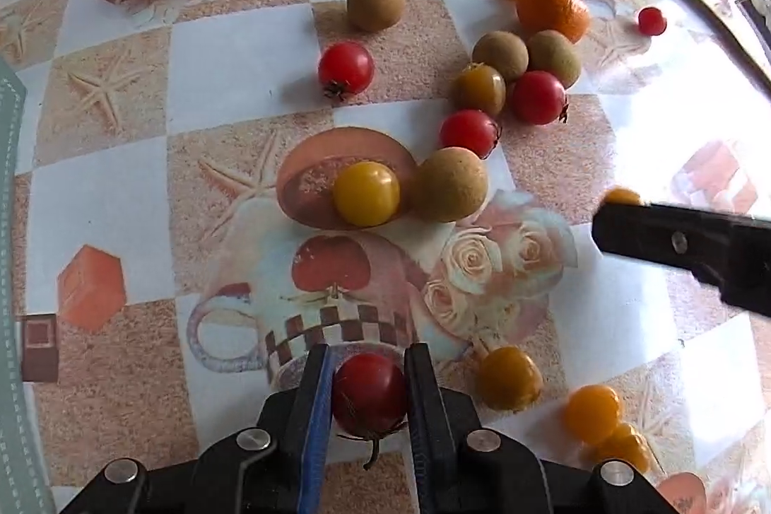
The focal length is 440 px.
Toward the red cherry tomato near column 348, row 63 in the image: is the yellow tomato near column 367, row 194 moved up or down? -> Up.
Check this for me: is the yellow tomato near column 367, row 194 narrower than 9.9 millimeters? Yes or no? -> No.
